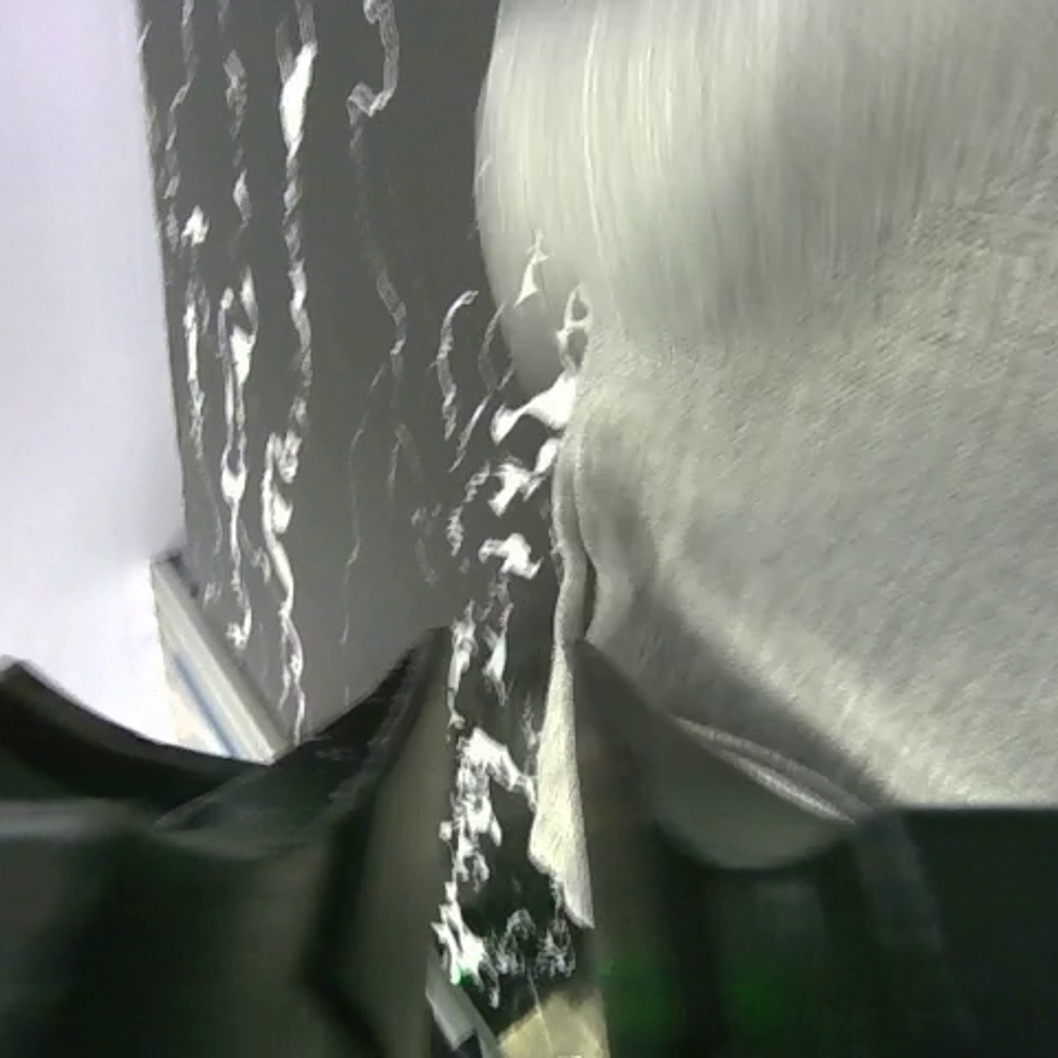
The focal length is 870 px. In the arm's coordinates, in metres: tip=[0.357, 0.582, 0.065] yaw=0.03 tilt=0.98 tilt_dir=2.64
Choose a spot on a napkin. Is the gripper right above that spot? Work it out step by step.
Napkin: at (902, 486)
Where the gripper would land: (682, 574)
Offset right in the image ≈ 0.041 m
Offset up in the image ≈ 0.032 m
Image right, in the arm's axes = (cos(yaw), sin(yaw)) = (cos(0.03), sin(0.03)) = (1.000, 0.030)
Image up, in the arm's axes = (-sin(yaw), cos(yaw)) = (-0.030, 1.000)
Move = offset right × image right + offset up × image up = 0.041 × (1.000, 0.030) + 0.032 × (-0.030, 1.000) = (0.040, 0.033) m
Target = tip + move = (0.357, 0.582) + (0.040, 0.033) = (0.397, 0.615) m
Distance to move = √(0.040² + 0.033²) = 0.052 m
Lined up (within 0.02 m)? 0.052 ≥ 0.02, so no
